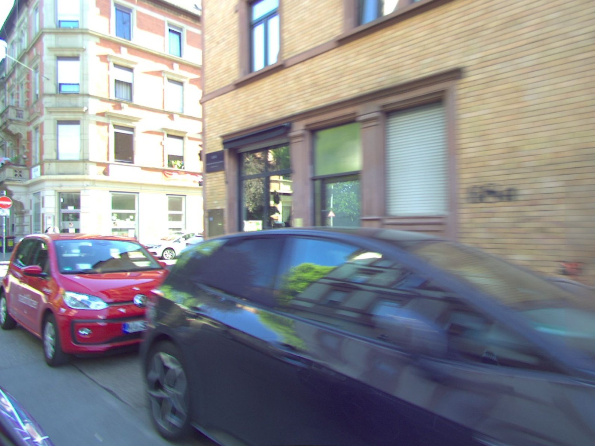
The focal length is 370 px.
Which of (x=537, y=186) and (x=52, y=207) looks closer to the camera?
(x=537, y=186)

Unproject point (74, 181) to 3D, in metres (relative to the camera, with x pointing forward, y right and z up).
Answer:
(20.13, -11.92, 2.18)

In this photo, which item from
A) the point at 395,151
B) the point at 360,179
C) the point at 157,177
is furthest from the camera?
the point at 157,177

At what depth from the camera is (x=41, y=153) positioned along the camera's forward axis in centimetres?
2078

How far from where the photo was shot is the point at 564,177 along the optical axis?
15.0ft

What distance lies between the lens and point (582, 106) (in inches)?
176

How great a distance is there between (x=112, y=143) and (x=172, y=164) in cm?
360

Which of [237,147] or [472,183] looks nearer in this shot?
[472,183]

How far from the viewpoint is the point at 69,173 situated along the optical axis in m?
20.3

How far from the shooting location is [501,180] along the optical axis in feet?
16.9

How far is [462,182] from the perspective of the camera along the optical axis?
17.9 feet

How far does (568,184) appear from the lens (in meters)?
4.57

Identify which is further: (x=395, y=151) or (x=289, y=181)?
(x=289, y=181)

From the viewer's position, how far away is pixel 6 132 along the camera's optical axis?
78.2ft

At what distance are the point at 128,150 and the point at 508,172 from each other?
25.5 metres

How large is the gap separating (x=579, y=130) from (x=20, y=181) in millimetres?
26866

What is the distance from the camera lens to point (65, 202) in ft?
82.5

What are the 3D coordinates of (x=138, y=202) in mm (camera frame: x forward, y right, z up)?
(22036, -9314, 1195)

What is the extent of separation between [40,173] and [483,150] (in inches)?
906

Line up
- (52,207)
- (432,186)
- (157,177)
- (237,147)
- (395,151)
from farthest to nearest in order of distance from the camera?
1. (157,177)
2. (52,207)
3. (237,147)
4. (395,151)
5. (432,186)

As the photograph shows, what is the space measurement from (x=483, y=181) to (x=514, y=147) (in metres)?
0.58

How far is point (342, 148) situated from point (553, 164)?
458 cm

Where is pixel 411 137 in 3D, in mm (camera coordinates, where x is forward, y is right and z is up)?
(6155, 1902, 1386)
